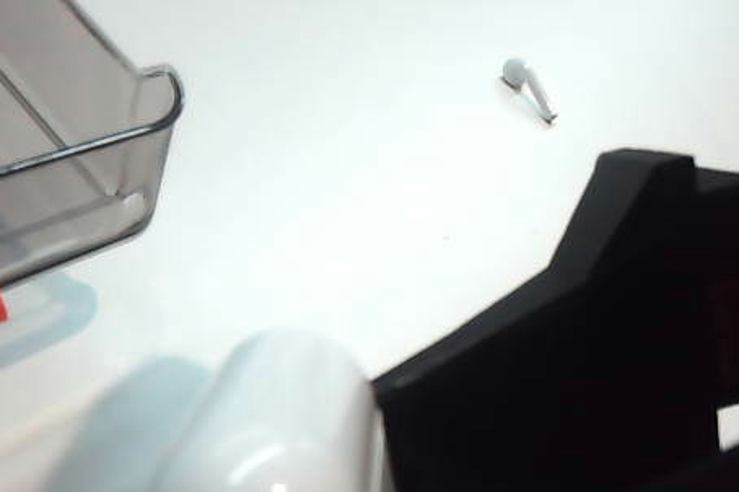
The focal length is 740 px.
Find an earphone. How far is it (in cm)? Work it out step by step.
Position in the image: (529, 90)
Edge pixels: (505, 62), (557, 114)
Size in pixels = √((557 - 505)² + (114 - 62)²) = 74 px
Physical size ≈ 4.2 cm
Depth = focal length · physical size / size in pixels = 740 · 4.2 / 74 = 42.0 cm
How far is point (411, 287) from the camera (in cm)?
30.1
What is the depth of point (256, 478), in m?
0.06
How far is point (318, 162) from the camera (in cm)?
32.2
